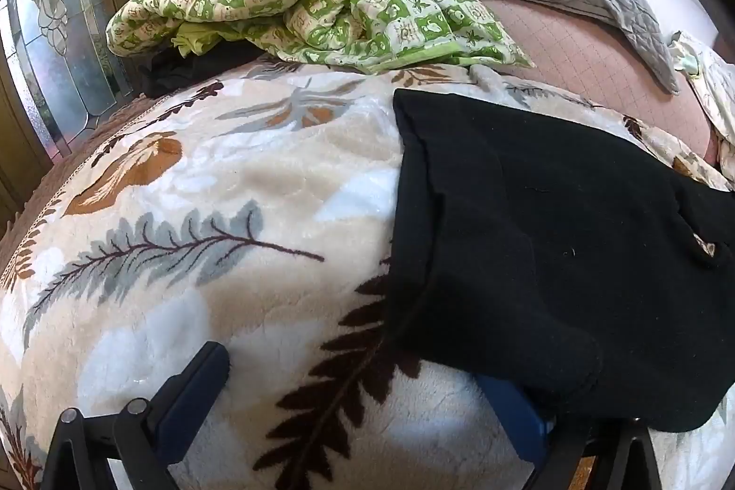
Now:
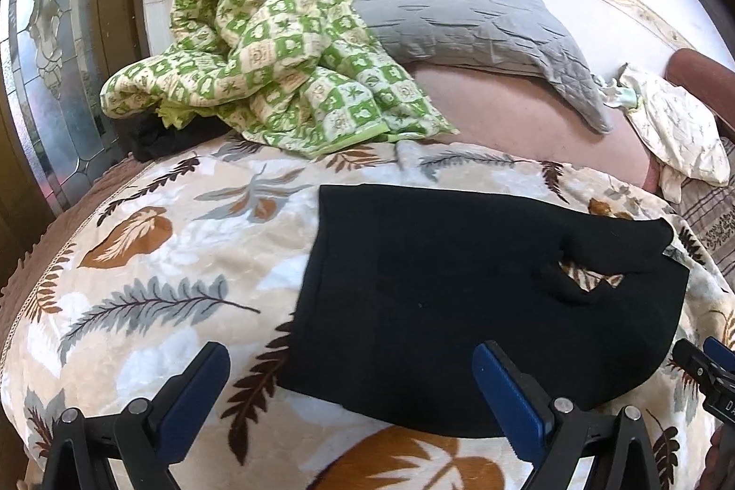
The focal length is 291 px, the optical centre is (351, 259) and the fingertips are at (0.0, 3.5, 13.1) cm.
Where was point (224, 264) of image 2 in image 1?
[258, 184]
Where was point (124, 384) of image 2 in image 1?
[86, 388]
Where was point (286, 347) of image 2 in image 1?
[379, 323]
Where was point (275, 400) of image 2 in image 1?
[364, 434]
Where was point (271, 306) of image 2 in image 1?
[343, 248]
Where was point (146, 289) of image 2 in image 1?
[134, 231]
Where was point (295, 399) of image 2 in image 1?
[401, 429]
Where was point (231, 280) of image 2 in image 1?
[269, 208]
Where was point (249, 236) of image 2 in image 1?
[299, 140]
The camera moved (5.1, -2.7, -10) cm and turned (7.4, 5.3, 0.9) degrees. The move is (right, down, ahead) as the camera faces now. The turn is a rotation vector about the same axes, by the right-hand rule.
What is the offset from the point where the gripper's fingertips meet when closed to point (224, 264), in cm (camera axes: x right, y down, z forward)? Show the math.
Match in image 1: (258, 184)
Lens distortion: too large to triangulate
Depth by eye ~ 25.8 cm
Right of the camera ~ -12.0 cm
Down from the camera ~ 0.5 cm
From the fingertips = (right, down, depth) - fingertips = (-12.0, 0.5, 25.8) - (0.0, 3.5, 13.1) = (-12.0, -3.0, 12.7) cm
If I closed now, would that point be between the fingertips? no
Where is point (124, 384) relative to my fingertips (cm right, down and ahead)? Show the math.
Match in image 1: (86, 388)
Lens distortion: noticeable, but triangulation still works here
Without the rotation = (86, 388) rotated by (-7.4, -5.3, -0.9) degrees = (11, 458)
Shift in x = 11 - 124 = -113 px
Pixels from centre = 11 - 351 = -340 px
Depth = (focal length * move right - pixels from centre * move ahead) / shift = (291 * 5.1 - (-340) * (-10)) / (-113) = (1484.1 - 3400) / (-113) = -1915.9 / (-113) = 17.0 cm
Right of the camera ~ -18.9 cm
Down from the camera ~ 10.4 cm
From the fingertips = (right, down, depth) - fingertips = (-18.9, 10.4, 17.0) - (0.0, 3.5, 13.1) = (-18.9, 6.9, 3.9) cm
If I closed now, would that point be between the fingertips? no
